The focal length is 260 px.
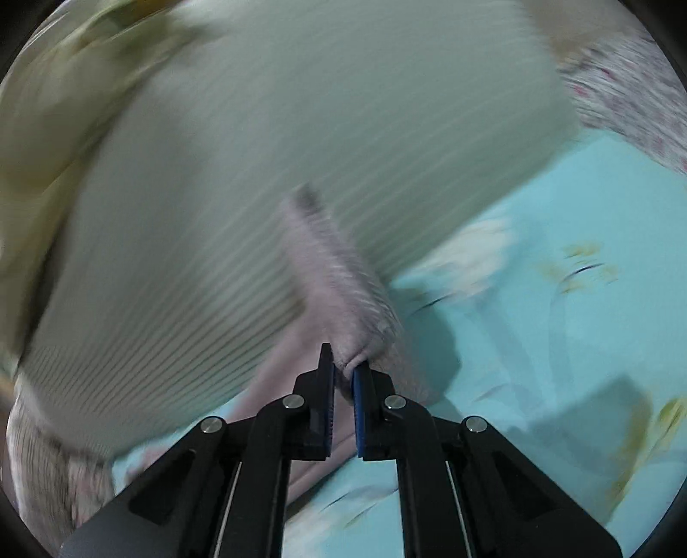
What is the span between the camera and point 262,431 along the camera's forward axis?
5.9cm

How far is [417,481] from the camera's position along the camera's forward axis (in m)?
0.042

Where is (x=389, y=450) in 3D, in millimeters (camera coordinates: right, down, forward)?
(13, 48, 62)

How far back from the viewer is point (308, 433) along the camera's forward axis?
66mm

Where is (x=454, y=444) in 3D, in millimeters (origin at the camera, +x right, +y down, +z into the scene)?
(30, 45, 56)

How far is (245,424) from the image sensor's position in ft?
0.215

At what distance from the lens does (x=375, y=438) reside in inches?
2.50

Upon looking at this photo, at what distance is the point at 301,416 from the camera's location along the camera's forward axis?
0.070m

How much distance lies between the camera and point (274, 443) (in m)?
0.055

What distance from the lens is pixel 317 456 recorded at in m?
0.062

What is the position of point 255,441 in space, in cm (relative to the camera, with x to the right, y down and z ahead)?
(-2.2, 4.1, 5.5)

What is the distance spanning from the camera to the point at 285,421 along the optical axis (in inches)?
2.57

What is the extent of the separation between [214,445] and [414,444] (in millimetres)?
52
